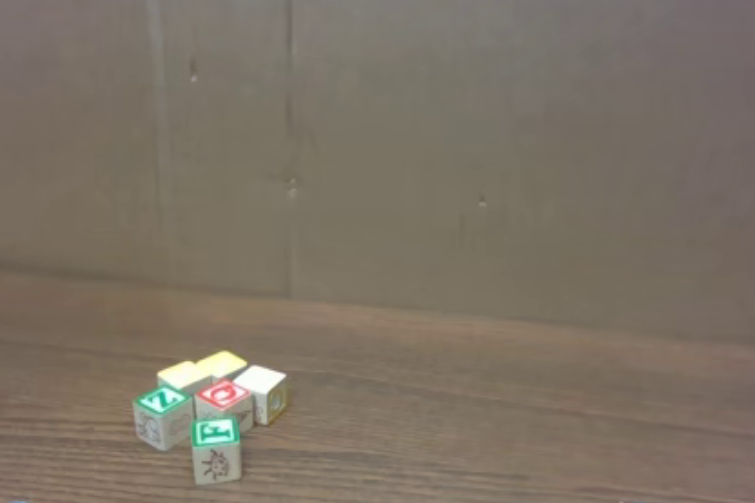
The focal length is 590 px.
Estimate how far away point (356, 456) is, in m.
0.410
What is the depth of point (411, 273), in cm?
61.1
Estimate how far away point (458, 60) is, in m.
0.520
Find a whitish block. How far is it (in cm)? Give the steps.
Position in the image: (164, 407)
Opposite edges: (163, 387), (163, 449)
Size in the image = 449 − 387 = 62 px
Actual size ≈ 4.3 cm
Depth = focal length × actual size ÷ size in the image = 590 × 4.3 ÷ 62 = 40.9 cm
